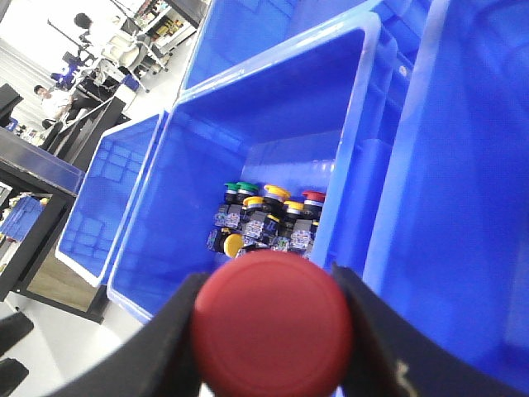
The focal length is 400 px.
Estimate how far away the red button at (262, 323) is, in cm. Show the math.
Physical size ≈ 3.6 cm
Opposite edges: (192, 323), (350, 323)
Apparent size = 350 - 192 = 158 px
Distance = focal length × physical size / apparent size = 400 × 3.6 / 158 = 9.1 cm
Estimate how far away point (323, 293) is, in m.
0.10
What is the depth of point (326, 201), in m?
0.30
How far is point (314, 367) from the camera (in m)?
0.09
